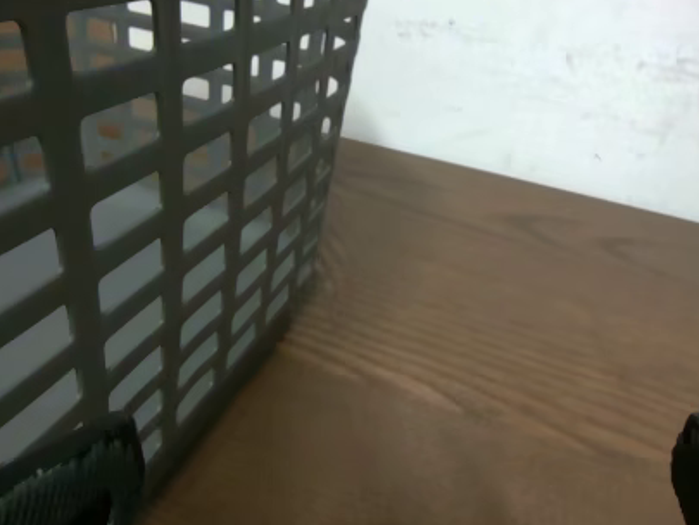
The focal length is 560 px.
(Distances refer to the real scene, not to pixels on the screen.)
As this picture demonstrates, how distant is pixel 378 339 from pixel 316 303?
0.053 m

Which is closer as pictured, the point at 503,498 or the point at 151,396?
the point at 151,396

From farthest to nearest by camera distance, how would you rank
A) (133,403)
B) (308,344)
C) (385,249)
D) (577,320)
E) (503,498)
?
1. (385,249)
2. (577,320)
3. (308,344)
4. (503,498)
5. (133,403)

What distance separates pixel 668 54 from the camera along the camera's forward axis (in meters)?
0.482

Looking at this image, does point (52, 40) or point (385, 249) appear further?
point (385, 249)

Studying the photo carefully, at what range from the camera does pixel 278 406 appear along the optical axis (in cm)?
31.3

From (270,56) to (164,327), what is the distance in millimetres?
100

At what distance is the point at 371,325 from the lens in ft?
1.232

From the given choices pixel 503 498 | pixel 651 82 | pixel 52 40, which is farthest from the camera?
pixel 651 82

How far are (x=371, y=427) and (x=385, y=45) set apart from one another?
415 millimetres

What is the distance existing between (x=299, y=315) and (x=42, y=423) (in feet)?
0.746

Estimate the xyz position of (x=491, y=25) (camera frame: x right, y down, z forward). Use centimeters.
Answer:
(13.8, -23.1, 52.7)

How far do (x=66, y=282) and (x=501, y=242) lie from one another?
39.1 cm

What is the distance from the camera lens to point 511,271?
17.47 inches

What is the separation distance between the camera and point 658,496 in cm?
28.0

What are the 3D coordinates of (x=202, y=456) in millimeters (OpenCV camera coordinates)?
(-71, 95, 285)

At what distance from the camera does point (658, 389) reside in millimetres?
345

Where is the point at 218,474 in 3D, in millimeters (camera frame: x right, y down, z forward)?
(-62, 101, 278)

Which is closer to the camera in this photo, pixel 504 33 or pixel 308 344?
pixel 308 344

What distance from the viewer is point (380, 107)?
61.4 cm

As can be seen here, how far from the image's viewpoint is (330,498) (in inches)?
10.64

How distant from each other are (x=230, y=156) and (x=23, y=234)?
80 mm

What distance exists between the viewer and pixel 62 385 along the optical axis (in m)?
0.159
